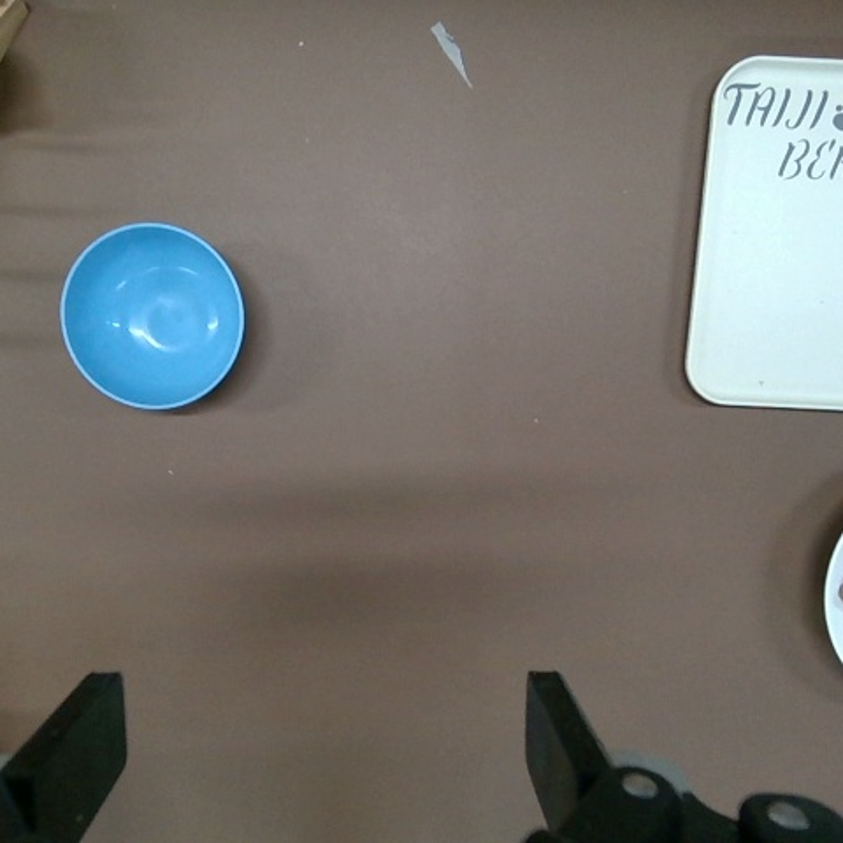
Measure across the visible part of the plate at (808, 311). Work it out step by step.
True size ≈ 26.5 cm
Edge pixels: (805, 408), (821, 61)
Apparent size = sqrt((821 - 805)^2 + (408 - 61)^2) = 347 px
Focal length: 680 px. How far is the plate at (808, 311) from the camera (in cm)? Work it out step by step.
Depth = focal length * true size / apparent size = 680 * 26.5 / 347 = 51.9 cm
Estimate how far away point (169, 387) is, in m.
0.529
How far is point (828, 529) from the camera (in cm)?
55.7
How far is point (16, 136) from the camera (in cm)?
52.3
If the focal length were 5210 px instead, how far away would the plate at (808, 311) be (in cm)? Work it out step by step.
Depth = focal length * true size / apparent size = 5210 * 26.5 / 347 = 397.9 cm
